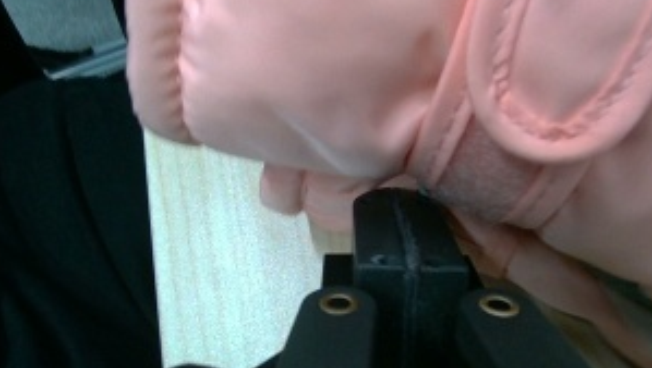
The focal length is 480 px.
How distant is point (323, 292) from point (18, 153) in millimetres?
281

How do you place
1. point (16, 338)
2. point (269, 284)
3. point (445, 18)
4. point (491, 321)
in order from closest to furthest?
point (491, 321), point (445, 18), point (269, 284), point (16, 338)

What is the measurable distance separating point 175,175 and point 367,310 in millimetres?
112

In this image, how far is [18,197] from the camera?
27.5 centimetres

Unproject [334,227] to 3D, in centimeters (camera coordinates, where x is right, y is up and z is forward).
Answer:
(0.3, -1.3, 13.5)

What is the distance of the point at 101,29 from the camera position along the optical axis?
996mm

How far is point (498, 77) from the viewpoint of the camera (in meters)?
0.084

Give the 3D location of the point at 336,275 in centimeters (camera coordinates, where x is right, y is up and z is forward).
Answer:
(0.2, -1.6, 8.5)

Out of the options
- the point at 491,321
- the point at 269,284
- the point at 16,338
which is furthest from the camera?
the point at 16,338

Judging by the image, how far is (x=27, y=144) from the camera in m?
0.286

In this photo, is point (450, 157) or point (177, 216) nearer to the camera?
point (450, 157)

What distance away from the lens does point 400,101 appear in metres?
0.097

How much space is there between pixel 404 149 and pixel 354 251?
0.032m

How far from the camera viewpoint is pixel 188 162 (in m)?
0.163

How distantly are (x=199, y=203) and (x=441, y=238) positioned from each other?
0.094 m

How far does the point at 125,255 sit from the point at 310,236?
0.157m

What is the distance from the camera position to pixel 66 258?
257mm

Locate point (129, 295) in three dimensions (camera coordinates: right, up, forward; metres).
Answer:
(-0.101, -0.057, 0.246)

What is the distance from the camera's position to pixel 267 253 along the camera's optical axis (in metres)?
0.139

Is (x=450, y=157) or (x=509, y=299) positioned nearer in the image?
(x=509, y=299)

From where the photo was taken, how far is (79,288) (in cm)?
25.0

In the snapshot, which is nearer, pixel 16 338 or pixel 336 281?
pixel 336 281

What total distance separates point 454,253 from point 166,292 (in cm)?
9.6
